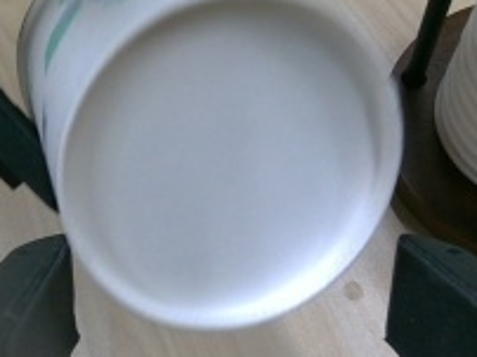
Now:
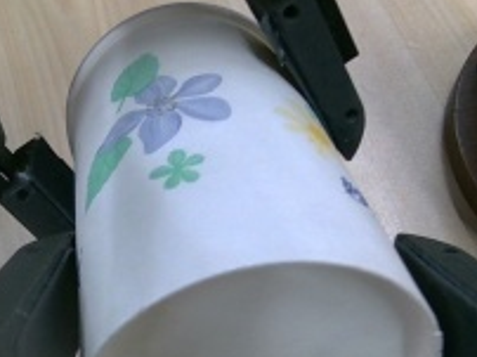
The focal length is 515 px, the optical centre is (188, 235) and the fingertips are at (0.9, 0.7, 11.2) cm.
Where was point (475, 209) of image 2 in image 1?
[412, 210]
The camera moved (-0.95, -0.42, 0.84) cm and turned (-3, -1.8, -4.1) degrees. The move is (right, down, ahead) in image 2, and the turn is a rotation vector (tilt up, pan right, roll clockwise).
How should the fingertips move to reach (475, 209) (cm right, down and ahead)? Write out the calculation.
Match in image 1: (412, 210)
Lens distortion: small
Without the rotation = (412, 210) rotated by (3, 1.8, 4.1) degrees = (434, 199)
Disparity in x = 434 - 475 = -41 px
Pixels from centre = 434 - 188 = 246 px
Depth = (focal length * move right - pixels from centre * move ahead) / disparity = (515 * (-0.95) - 246 * 0.84) / (-41) = (-489.25 - 206.64) / (-41) = -695.89 / (-41) = 17.0 cm
Right of the camera = (x - centre x) * depth / focal length = (475 - 188) * 17.0 / 515 = 9.5 cm
Down from the camera = (y - centre y) * depth / focal length = (209 - 235) * 17.0 / 515 = -0.9 cm
From the fingertips = (right, down, depth) - fingertips = (9.5, -0.9, 17.0) - (0.9, 0.7, 11.2) = (8.6, -1.6, 5.8) cm
Would the fingertips close on that exact spot? no
